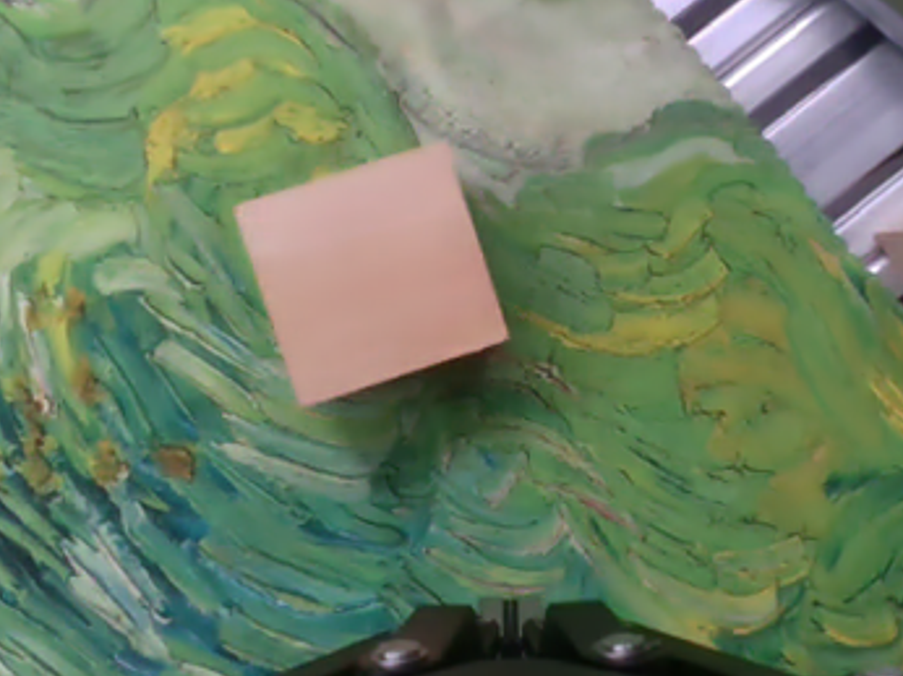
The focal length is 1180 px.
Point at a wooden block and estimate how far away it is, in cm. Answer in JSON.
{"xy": [364, 254], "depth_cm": 31.8}
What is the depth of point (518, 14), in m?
0.376
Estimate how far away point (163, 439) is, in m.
0.371
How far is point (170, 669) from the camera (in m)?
0.372
